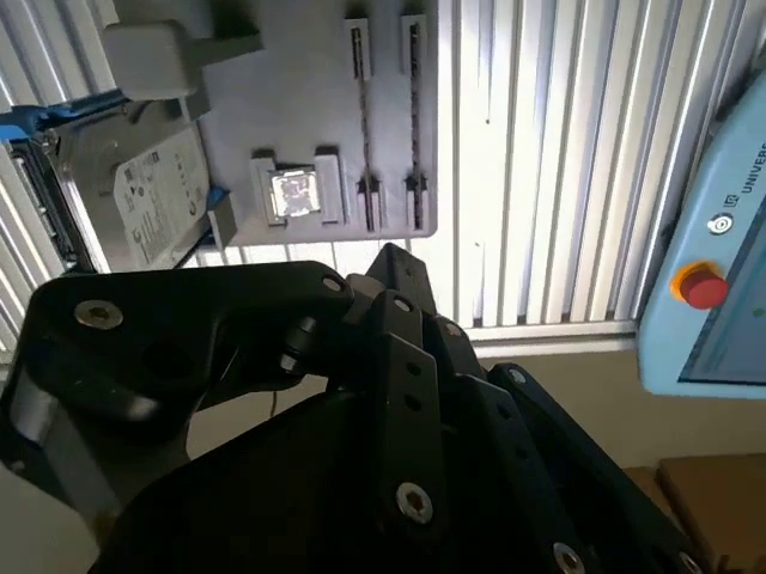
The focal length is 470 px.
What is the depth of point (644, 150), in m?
0.350
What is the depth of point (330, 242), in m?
0.392
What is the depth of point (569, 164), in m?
0.356
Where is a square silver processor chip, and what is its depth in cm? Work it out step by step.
Position in the image: (293, 185)
Endpoints: (292, 170), (298, 216)
Apparent size = sqrt((298 - 292)**2 + (216 - 170)**2) = 46 px
True size ~ 3.5 cm
Distance from the camera = focal length * true size / apparent size = 470 * 3.5 / 46 = 35.8 cm
